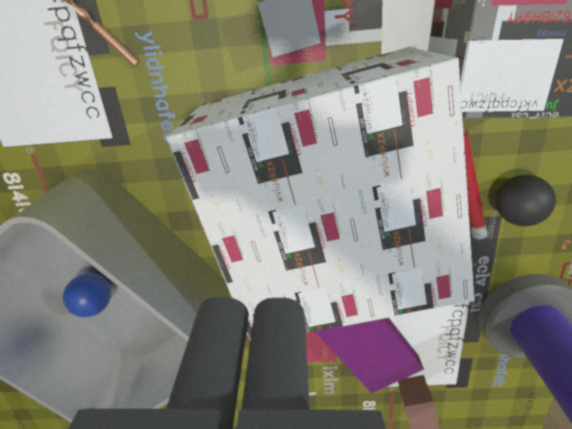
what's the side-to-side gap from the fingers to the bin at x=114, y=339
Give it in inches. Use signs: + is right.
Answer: -6.8
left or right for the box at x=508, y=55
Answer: right
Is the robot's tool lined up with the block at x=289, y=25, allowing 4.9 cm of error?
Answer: No.
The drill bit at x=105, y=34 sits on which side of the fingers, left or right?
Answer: left
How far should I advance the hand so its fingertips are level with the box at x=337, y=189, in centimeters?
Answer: 13.1
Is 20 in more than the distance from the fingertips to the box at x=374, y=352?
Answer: Yes.
